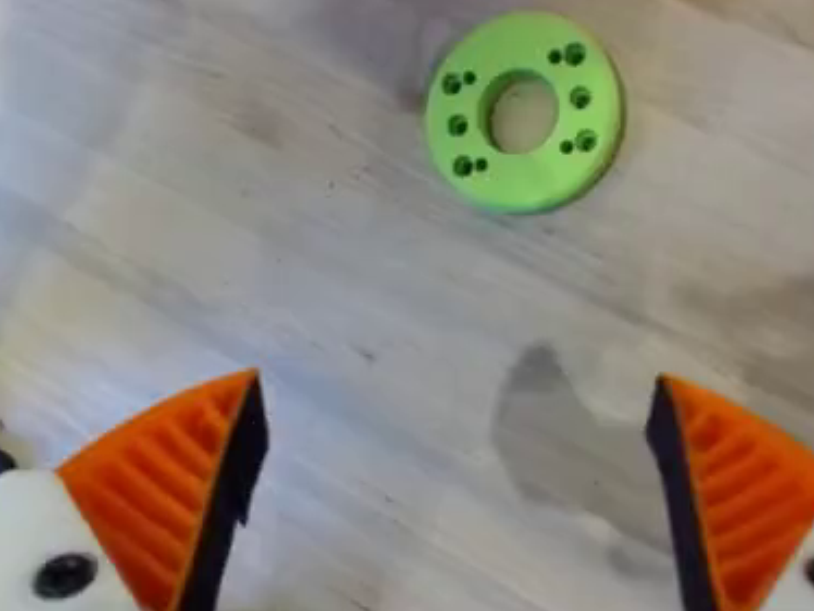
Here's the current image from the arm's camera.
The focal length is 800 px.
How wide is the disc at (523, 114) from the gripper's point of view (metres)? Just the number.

0.087

